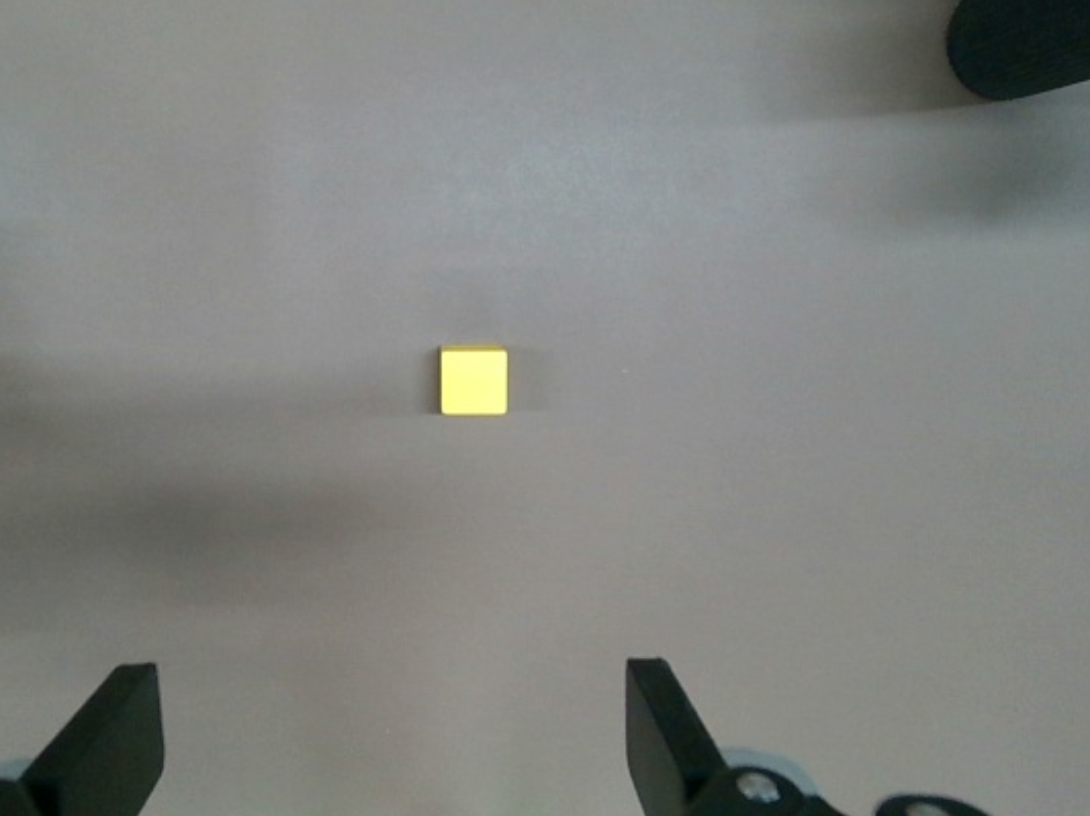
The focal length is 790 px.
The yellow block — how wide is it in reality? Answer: 2.0 inches
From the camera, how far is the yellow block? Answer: 24.3 inches
